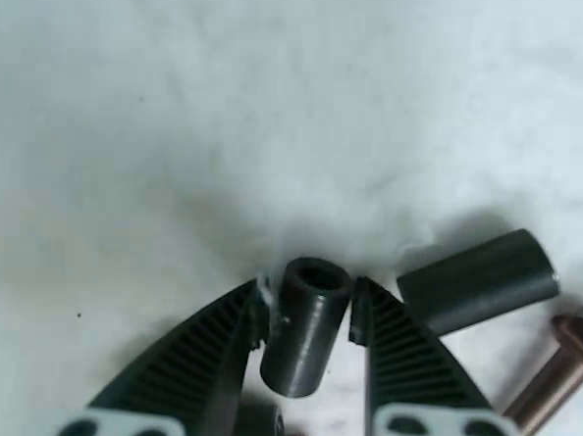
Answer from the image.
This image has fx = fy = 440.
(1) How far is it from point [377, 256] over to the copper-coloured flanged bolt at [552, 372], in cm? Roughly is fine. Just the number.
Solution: 6
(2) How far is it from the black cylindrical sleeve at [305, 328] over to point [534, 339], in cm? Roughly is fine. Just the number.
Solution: 7
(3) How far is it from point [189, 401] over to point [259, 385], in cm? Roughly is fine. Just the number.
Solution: 6
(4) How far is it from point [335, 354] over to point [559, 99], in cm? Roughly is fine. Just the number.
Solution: 9
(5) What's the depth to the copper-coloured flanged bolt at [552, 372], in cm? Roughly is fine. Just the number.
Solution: 12
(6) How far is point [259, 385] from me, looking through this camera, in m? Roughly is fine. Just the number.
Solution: 0.14
